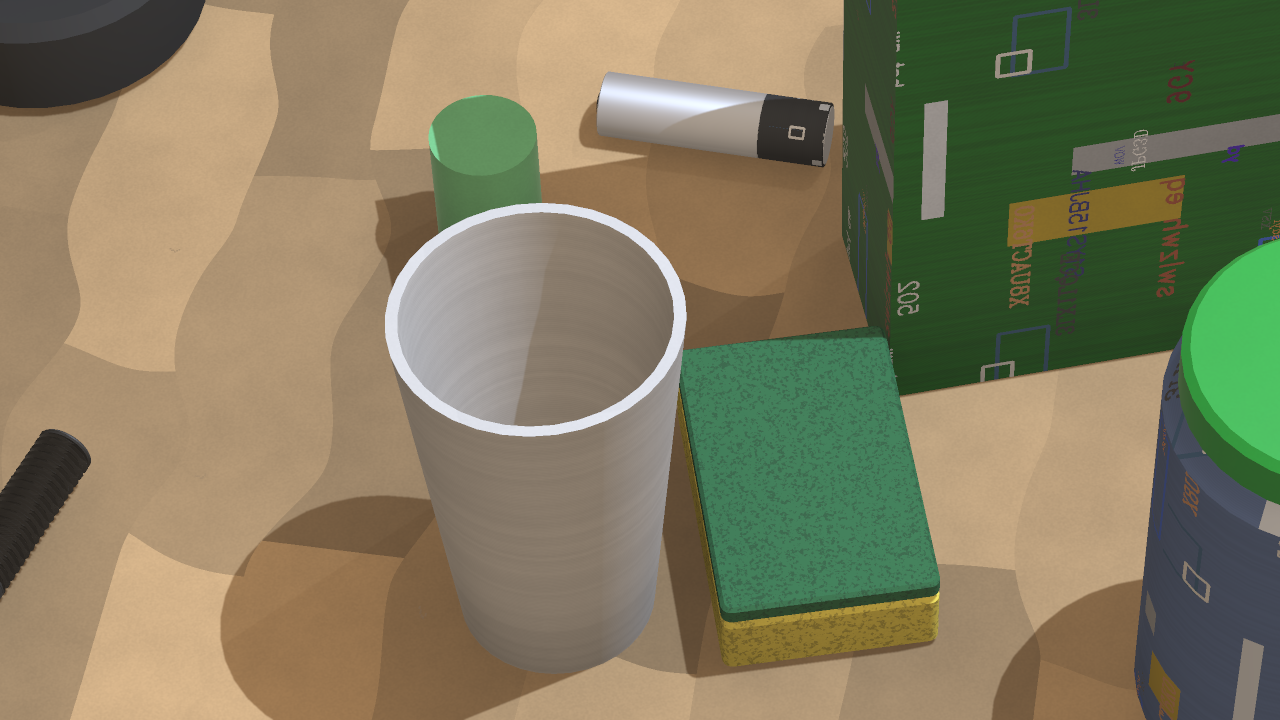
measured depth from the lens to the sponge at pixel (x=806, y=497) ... 109 centimeters
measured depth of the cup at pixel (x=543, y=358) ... 108 centimeters
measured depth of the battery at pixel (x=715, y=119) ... 119 centimeters
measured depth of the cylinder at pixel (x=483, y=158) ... 115 centimeters
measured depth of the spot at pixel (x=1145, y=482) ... 112 centimeters
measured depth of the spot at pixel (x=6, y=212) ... 120 centimeters
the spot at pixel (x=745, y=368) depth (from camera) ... 112 centimeters
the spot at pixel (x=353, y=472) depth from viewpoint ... 113 centimeters
